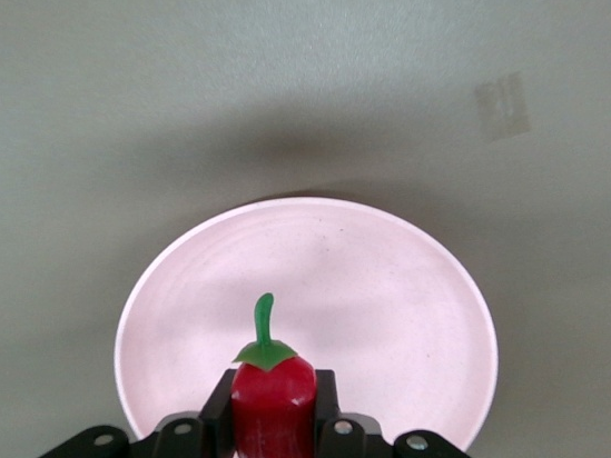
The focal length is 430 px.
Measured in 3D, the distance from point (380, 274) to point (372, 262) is 0.8 cm.
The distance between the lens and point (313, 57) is 20.1 cm.
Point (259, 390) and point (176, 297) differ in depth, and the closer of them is point (259, 390).
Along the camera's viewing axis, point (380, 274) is 22.5 cm out.
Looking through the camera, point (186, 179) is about 21.8 cm away.
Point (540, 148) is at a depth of 21.4 cm.
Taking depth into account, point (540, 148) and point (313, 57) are 12.1 cm apart.
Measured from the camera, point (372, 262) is 22.3 cm away.
